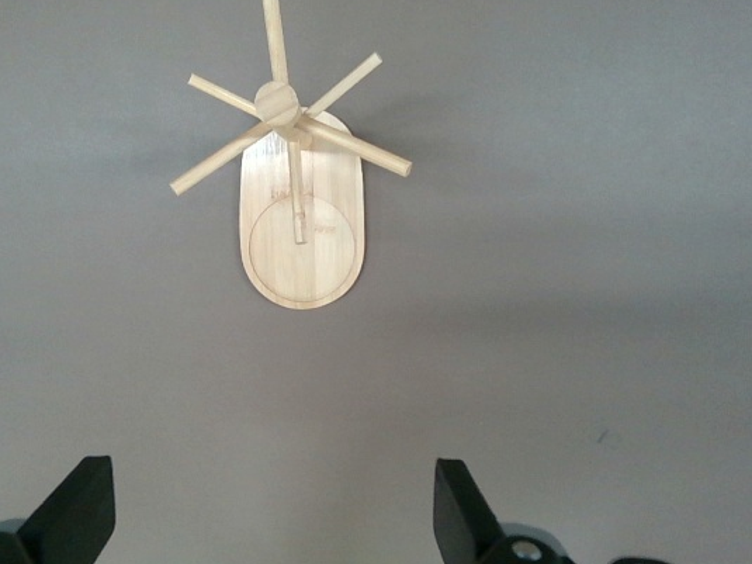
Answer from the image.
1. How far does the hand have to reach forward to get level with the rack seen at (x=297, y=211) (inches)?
11.0 in
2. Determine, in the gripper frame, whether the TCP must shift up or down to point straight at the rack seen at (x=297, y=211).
up
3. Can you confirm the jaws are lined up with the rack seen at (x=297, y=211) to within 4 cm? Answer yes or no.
no
